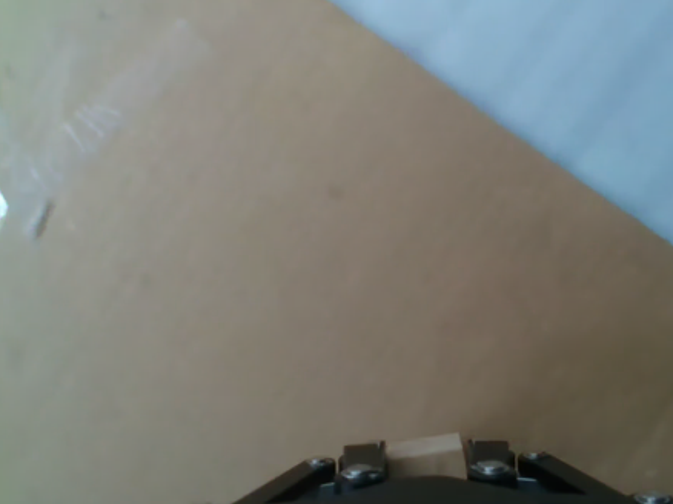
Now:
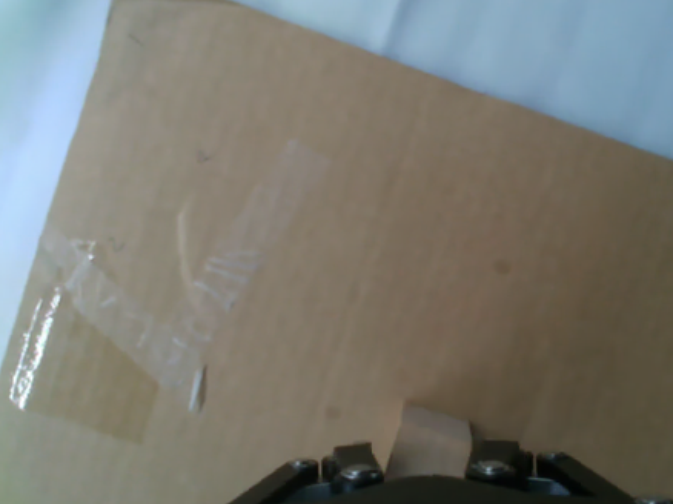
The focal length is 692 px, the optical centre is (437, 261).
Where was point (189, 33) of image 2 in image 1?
out of view
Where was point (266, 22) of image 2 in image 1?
out of view
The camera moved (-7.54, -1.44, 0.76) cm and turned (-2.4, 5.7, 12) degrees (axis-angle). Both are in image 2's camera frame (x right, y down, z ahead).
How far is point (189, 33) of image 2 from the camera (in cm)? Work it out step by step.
Match in image 1: out of view, so can't triangulate
Depth by eye ~ 28.4 cm
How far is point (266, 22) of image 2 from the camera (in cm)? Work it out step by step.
Match in image 1: out of view, so can't triangulate
Depth by eye ~ 28.5 cm
